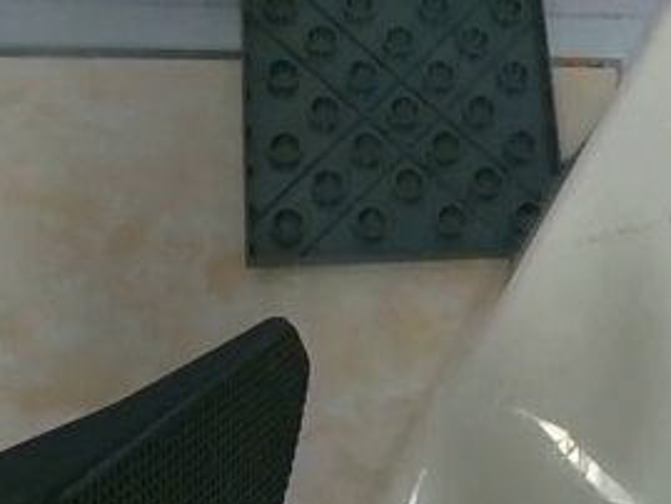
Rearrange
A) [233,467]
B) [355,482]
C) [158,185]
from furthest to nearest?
[158,185] → [355,482] → [233,467]

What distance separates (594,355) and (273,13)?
31.1 centimetres

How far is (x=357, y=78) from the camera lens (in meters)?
0.460

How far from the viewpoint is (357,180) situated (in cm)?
44.7

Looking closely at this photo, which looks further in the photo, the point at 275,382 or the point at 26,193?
the point at 26,193

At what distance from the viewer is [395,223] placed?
1.455 ft

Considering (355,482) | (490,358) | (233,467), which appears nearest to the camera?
(233,467)

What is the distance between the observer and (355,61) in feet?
1.504

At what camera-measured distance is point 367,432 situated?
0.426 metres

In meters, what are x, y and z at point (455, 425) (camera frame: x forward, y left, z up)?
(0.184, -0.020, -0.029)

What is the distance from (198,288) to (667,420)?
0.281m

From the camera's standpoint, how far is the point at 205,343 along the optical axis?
43.4 cm

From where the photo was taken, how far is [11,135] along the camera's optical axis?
45.3 centimetres

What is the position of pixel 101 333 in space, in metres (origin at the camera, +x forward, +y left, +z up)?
(0.433, 0.082, -0.029)

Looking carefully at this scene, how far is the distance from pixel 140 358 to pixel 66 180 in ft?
0.248

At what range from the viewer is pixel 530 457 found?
182 millimetres

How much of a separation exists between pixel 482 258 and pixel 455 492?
26.4cm

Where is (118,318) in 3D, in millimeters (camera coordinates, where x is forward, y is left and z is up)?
(435, 77, -24)

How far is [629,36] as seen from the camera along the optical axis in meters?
0.491

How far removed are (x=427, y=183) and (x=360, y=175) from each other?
27 mm

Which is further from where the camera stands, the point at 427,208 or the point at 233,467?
the point at 427,208

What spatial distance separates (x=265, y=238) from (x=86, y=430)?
0.328 meters
